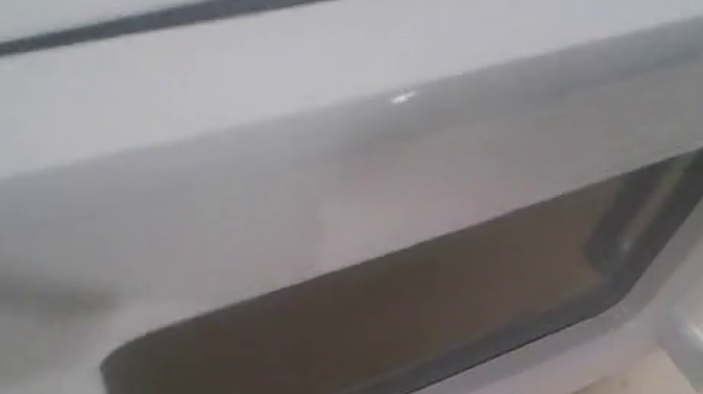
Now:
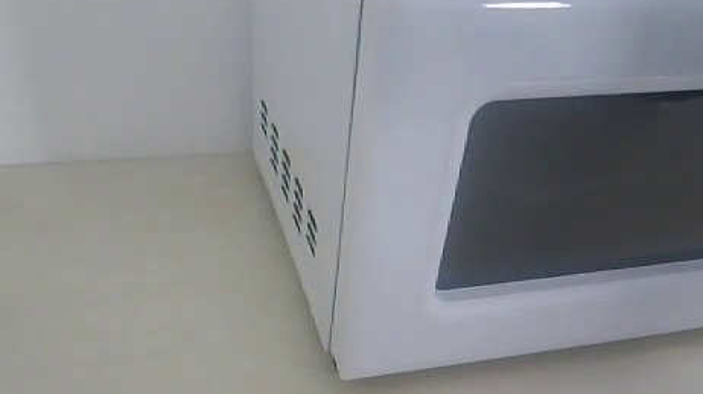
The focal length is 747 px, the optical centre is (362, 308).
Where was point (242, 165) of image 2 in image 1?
out of view
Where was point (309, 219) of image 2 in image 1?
out of view
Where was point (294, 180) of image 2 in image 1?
out of view
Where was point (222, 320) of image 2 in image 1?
out of view
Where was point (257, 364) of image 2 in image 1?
out of view
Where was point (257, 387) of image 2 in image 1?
out of view
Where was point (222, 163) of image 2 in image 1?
out of view
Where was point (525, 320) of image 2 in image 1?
out of view
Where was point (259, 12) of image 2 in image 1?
out of view
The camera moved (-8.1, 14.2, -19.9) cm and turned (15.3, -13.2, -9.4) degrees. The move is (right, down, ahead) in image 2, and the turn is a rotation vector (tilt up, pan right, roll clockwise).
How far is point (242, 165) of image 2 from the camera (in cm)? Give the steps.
In image 1: out of view, so can't triangulate
Depth ≈ 67.3 cm
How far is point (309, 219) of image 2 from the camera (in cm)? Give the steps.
In image 1: out of view, so can't triangulate
Depth ≈ 47.1 cm
